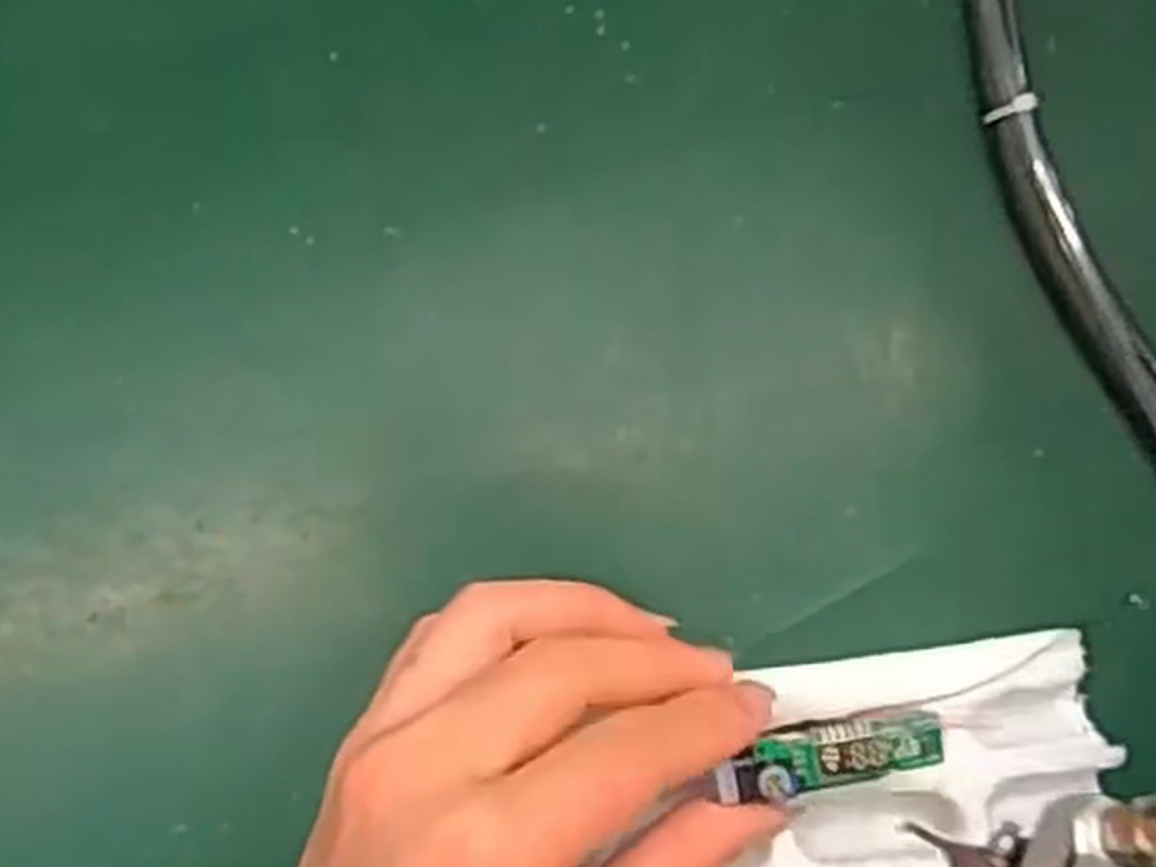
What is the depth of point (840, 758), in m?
0.293
